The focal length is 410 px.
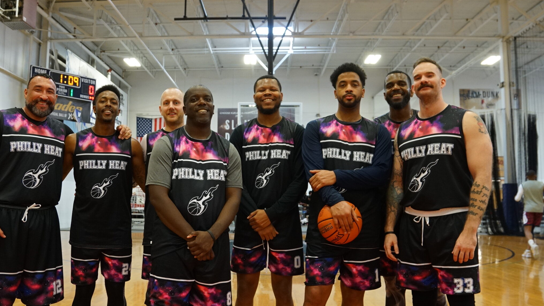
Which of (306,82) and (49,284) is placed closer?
(49,284)

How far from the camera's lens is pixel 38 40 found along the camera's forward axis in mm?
11989

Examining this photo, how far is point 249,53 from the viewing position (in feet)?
45.3

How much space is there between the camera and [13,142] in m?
2.28

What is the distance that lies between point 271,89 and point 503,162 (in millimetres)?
12320

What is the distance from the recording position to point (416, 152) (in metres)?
2.31

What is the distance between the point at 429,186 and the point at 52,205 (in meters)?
2.21

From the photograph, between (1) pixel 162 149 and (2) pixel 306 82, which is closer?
(1) pixel 162 149

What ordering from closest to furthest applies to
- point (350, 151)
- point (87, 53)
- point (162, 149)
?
point (162, 149) < point (350, 151) < point (87, 53)

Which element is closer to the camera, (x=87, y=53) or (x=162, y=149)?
(x=162, y=149)

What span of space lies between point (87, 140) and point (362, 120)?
1.77 m

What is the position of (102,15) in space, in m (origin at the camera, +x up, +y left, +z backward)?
(4.49, 5.53, -13.02)

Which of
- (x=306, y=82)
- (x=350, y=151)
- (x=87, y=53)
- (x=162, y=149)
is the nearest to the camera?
(x=162, y=149)

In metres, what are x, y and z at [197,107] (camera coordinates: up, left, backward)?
(0.24, 0.40, -2.16)

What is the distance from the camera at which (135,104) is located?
59.4 ft

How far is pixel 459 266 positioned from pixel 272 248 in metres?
1.02

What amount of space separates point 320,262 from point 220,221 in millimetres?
667

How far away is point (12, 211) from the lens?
7.29 feet

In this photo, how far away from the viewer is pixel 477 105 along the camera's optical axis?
18.1 meters

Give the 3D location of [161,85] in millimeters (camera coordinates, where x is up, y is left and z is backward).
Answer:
(3028, 4995, -18121)

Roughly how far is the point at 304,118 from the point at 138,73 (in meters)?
7.79

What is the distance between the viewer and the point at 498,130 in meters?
13.0

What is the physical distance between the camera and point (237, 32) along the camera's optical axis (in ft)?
46.9
